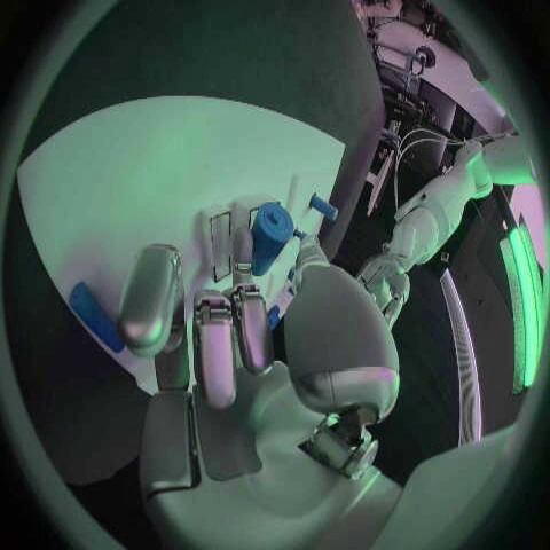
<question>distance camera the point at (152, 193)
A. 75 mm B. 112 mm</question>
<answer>A</answer>
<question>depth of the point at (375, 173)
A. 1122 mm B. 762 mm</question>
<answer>A</answer>
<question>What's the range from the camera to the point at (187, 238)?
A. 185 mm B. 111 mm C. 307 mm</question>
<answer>B</answer>
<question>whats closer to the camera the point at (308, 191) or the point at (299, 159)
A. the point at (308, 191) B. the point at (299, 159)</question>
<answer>B</answer>
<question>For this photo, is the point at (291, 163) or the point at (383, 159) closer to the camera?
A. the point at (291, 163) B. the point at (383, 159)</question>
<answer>A</answer>
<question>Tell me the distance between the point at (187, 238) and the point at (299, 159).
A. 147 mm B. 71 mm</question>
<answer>A</answer>
